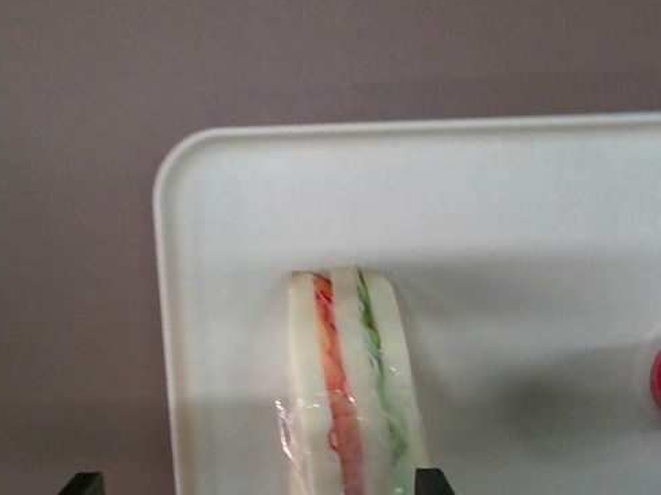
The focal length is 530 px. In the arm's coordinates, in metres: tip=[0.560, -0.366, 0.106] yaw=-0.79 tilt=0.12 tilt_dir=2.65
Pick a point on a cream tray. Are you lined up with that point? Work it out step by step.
Cream tray: pixel (509, 224)
Where the gripper would land: (284, 378)
Error right in the picture ≈ 0.099 m
Error up in the picture ≈ 0.062 m
Picture right, in the arm's axes = (cos(yaw), sin(yaw)) = (cos(-0.79), sin(-0.79)) = (0.704, -0.710)
Picture up, in the arm's axes = (-sin(yaw), cos(yaw)) = (0.710, 0.704)
Move = error right × picture right + error up × picture up = 0.099 × (0.704, -0.710) + 0.062 × (0.710, 0.704) = (0.114, -0.027) m
Target = tip + move = (0.560, -0.366) + (0.114, -0.027) = (0.674, -0.393) m
Length of the move = √(0.114² + (-0.027)²) = 0.117 m
Lined up (within 0.02 m)? 0.117 ≥ 0.02, so no
